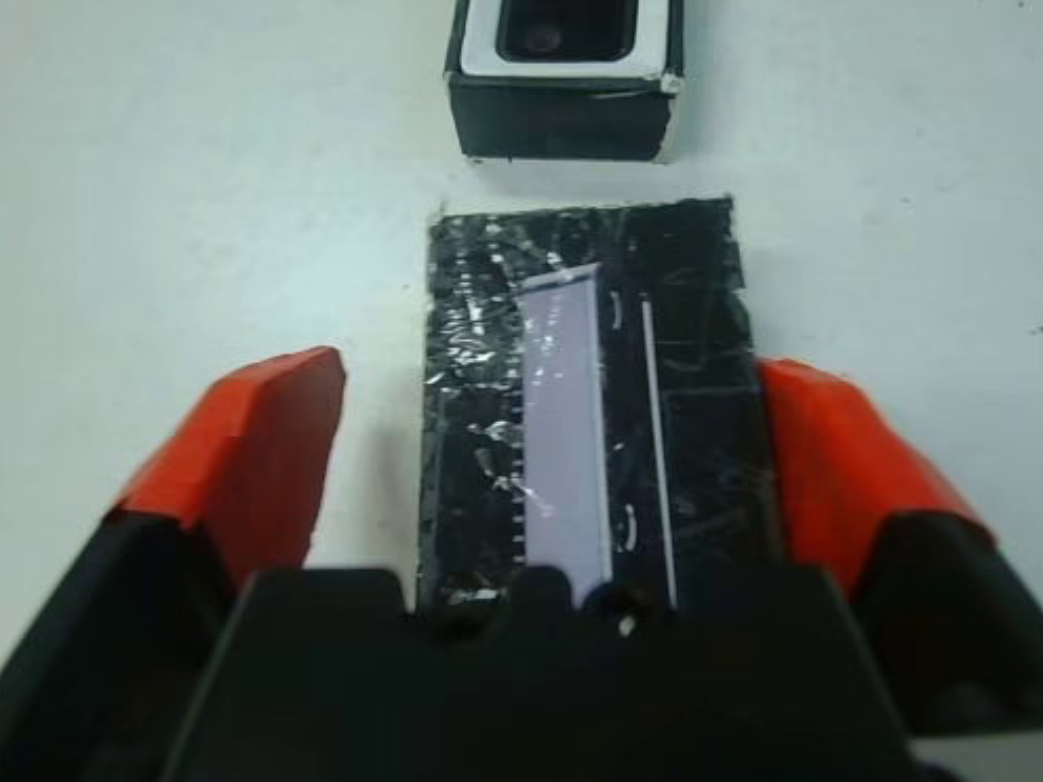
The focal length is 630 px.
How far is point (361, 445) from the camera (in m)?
0.144
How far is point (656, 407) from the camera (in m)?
0.105
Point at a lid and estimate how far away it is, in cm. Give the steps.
Pixel: (593, 403)
Edges: (424, 400), (759, 400)
Size in pixels = 759 − 424 = 335 px
True size ≈ 5.7 cm
Depth = focal length × true size ÷ size in pixels = 630 × 5.7 ÷ 335 = 10.7 cm
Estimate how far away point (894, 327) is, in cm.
13.8
